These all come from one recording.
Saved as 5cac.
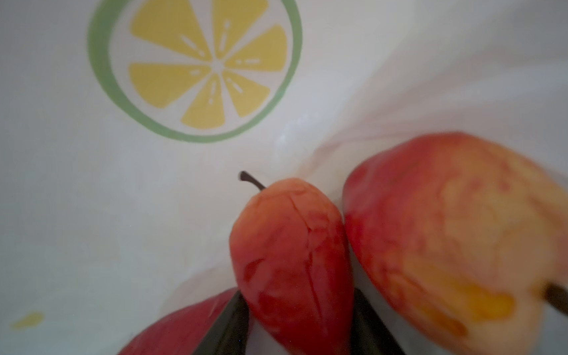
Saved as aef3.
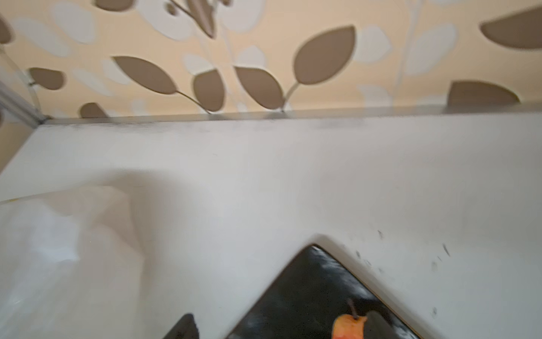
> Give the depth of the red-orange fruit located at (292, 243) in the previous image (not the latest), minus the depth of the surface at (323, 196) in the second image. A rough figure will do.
-28 centimetres.
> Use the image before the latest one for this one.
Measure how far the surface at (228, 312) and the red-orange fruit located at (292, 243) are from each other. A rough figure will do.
Approximately 3 centimetres.
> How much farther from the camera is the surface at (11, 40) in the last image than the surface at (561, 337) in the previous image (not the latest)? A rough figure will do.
43 centimetres.
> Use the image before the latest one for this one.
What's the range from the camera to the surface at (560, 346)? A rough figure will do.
Approximately 6 centimetres.
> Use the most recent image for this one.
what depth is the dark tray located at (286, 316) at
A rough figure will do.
Approximately 28 centimetres.
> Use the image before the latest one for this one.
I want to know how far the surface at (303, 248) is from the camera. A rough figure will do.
Approximately 8 centimetres.
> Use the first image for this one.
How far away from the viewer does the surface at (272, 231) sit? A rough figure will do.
Approximately 8 centimetres.
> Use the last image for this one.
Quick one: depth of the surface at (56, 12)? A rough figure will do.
Approximately 42 centimetres.
